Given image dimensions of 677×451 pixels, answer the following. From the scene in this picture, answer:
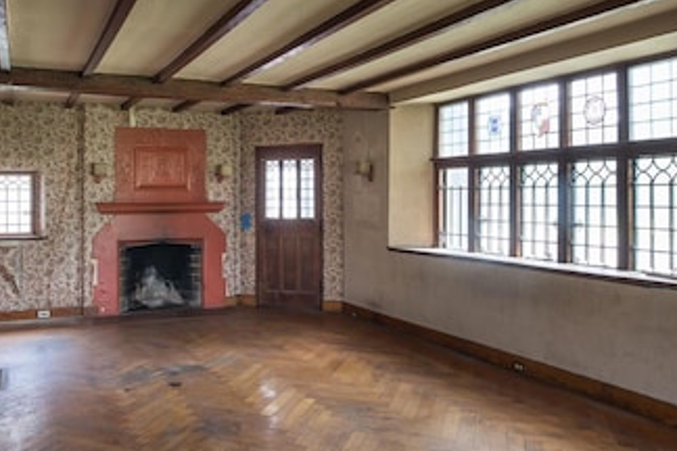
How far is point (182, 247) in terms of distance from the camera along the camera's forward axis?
7185mm

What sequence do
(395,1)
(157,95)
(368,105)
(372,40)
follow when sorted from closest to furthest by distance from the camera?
(395,1) → (372,40) → (157,95) → (368,105)

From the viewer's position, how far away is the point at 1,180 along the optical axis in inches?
237

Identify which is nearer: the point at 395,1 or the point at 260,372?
the point at 395,1

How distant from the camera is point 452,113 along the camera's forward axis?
6.17 meters

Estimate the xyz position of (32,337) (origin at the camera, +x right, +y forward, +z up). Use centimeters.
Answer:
(-325, 544, -118)

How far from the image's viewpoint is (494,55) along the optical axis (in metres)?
4.73

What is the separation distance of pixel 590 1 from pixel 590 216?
193cm

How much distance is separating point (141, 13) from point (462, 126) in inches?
145

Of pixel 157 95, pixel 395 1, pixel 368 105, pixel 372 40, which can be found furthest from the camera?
pixel 368 105

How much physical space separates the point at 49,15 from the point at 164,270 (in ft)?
14.3

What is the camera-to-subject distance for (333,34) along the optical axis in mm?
3853

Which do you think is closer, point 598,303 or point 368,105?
point 598,303

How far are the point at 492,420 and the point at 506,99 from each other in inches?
120

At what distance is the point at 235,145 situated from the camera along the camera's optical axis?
728cm

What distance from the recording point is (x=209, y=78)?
5212 millimetres

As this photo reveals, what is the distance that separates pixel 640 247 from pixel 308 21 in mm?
3017

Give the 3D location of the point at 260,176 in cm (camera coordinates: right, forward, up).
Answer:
(-110, 732, 67)

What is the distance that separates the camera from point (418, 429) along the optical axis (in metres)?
3.65

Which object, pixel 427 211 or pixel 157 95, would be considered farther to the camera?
pixel 427 211

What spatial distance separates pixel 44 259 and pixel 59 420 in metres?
3.39

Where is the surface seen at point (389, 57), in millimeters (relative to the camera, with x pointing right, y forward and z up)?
(378, 4637, 1392)

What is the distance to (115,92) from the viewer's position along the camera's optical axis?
498 cm
